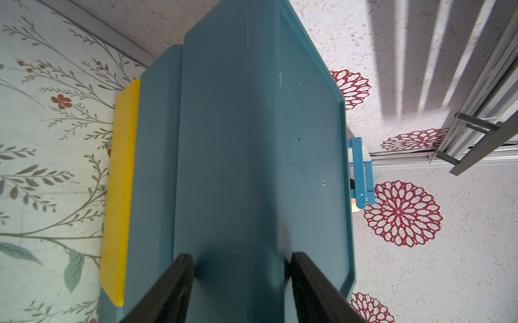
### Robot, how far forward along the approach axis is the yellow slab at pixel column 120, row 195 from your fingertips in millimeters?
about 74 mm

### Which way must you shift to be aligned with the yellow slab at pixel column 120, row 195: left or right?
left

